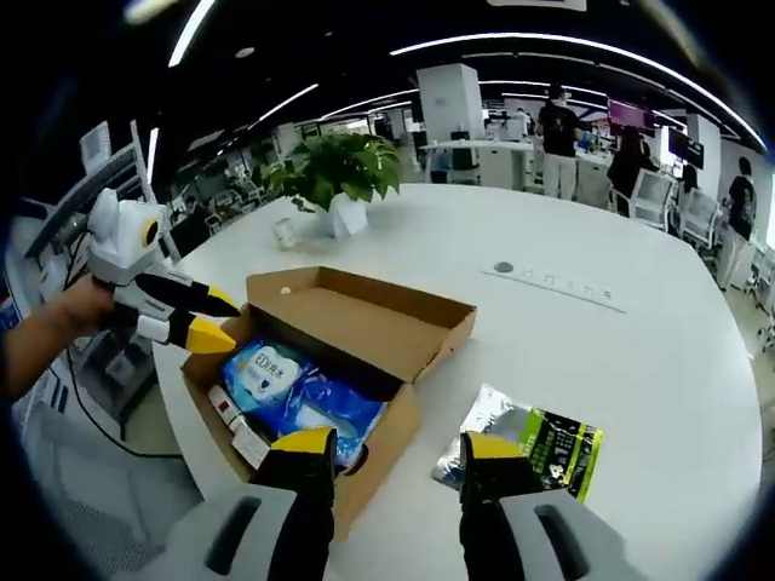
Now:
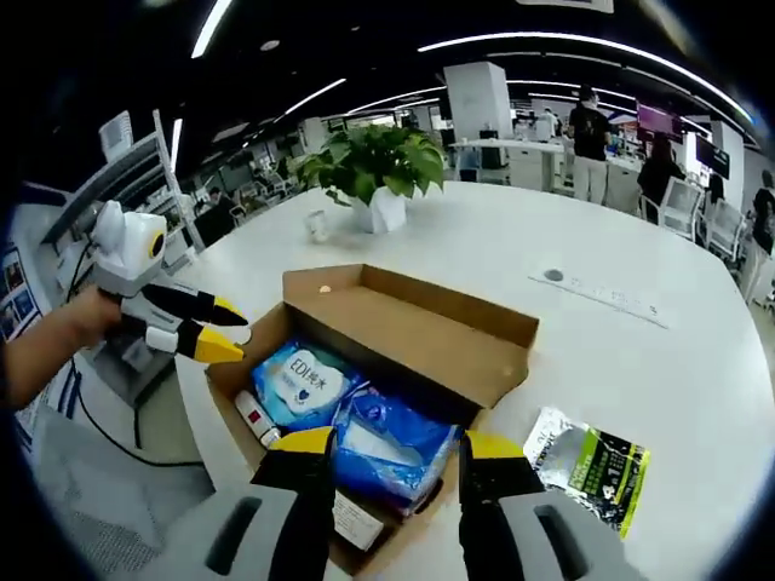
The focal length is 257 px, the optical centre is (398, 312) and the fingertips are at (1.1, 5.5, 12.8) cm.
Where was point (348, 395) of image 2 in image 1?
[300, 381]
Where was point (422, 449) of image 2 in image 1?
[356, 423]
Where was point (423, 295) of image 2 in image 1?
[374, 292]
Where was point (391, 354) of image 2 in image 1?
[339, 344]
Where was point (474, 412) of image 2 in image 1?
[397, 386]
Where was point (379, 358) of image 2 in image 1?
[327, 348]
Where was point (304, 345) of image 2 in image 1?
[267, 342]
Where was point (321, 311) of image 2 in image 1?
[281, 310]
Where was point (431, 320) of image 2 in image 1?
[379, 313]
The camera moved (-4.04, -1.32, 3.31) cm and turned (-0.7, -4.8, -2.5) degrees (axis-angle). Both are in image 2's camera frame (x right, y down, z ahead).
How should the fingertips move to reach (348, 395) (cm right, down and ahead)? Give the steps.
Match in image 1: (300, 381)
Lens distortion: too large to triangulate
Depth ≈ 24.8 cm
Right of the camera ≈ -5.1 cm
Down from the camera ≈ 8.4 cm
Offset = (right, down, depth) - fingertips = (-5.1, 8.4, 24.8) - (1.1, 5.5, 12.8) = (-6.2, 2.9, 12.0) cm
Between the fingers? no
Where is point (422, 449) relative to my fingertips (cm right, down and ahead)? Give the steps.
Match in image 1: (356, 423)
Lens distortion: too large to triangulate
Depth ≈ 17.9 cm
Right of the camera ≈ 1.9 cm
Down from the camera ≈ 10.7 cm
Offset = (right, down, depth) - fingertips = (1.9, 10.7, 17.9) - (1.1, 5.5, 12.8) = (0.8, 5.2, 5.1) cm
Between the fingers? no
